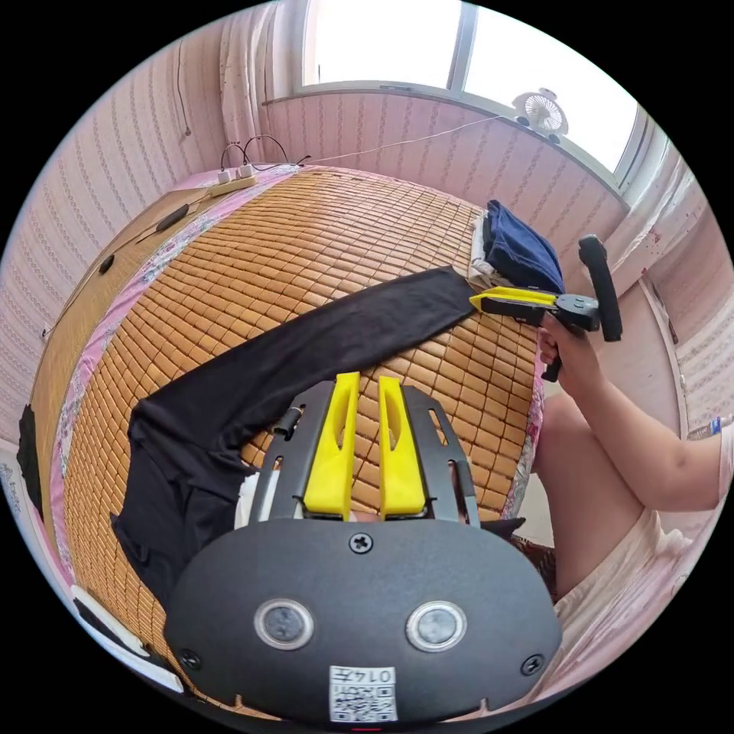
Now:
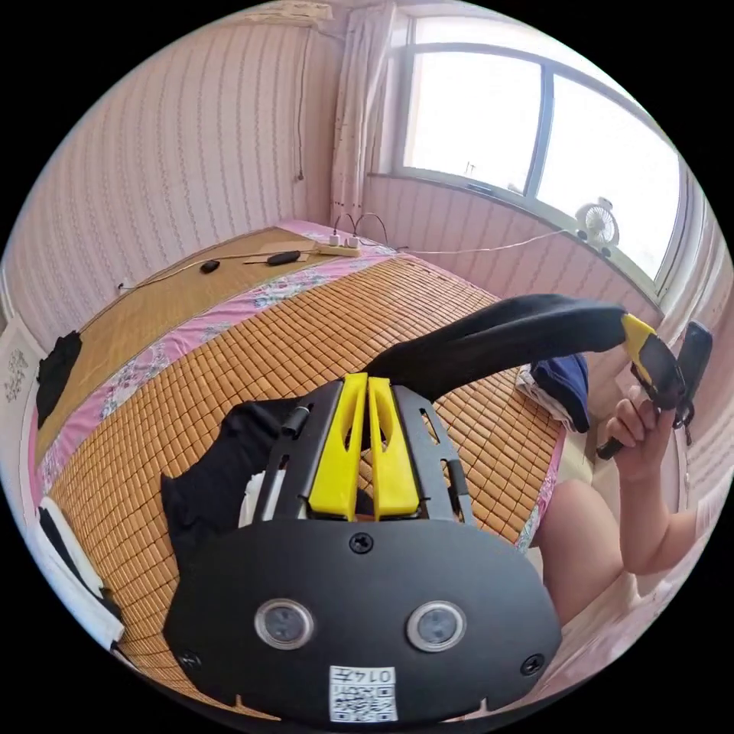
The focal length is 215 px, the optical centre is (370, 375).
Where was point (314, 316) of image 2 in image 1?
[199, 266]
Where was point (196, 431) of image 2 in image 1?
[115, 454]
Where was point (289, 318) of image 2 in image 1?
[174, 280]
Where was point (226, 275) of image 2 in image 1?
[120, 265]
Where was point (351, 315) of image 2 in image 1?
[240, 247]
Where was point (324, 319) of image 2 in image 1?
[210, 264]
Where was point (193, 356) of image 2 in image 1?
[98, 371]
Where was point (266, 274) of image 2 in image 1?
[155, 244]
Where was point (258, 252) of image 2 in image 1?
[149, 225]
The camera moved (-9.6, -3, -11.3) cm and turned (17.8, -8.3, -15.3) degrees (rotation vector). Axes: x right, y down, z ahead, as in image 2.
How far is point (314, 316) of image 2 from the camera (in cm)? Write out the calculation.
Same point in image 1: (199, 266)
Lens distortion: too large to triangulate
Depth ≈ 55.6 cm
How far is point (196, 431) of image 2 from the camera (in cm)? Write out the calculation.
Same point in image 1: (115, 454)
Lens distortion: too large to triangulate
Depth ≈ 32.6 cm
